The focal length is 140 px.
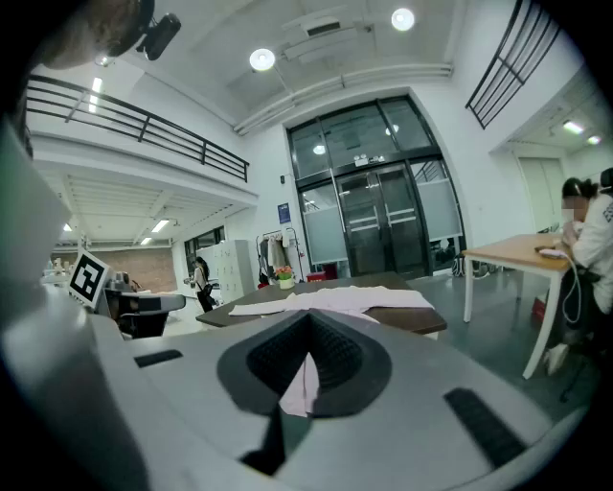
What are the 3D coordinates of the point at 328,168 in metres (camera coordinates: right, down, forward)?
(0.473, -1.732, 3.264)

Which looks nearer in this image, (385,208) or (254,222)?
(385,208)

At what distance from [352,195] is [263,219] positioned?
218.3 cm

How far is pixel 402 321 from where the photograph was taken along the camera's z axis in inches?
15.86

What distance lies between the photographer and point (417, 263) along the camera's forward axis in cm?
255.7

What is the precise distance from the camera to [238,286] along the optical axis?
129.44 inches

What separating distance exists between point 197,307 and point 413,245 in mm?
6441

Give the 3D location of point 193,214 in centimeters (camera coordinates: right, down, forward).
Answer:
(-346.8, -77.8, 367.6)

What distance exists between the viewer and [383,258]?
2.803 metres

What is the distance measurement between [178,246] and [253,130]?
19.537 ft

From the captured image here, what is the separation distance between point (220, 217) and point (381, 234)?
4.501 meters

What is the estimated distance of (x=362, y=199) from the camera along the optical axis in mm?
2941

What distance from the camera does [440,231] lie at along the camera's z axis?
2.394 metres

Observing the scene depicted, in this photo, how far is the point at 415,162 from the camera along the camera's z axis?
2.507m

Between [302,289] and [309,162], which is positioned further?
[309,162]

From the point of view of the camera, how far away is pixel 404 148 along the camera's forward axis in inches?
102.62

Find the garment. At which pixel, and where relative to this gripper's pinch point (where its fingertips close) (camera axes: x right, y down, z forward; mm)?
[335,300], offset (148, 261, 602)

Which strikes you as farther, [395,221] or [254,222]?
[254,222]
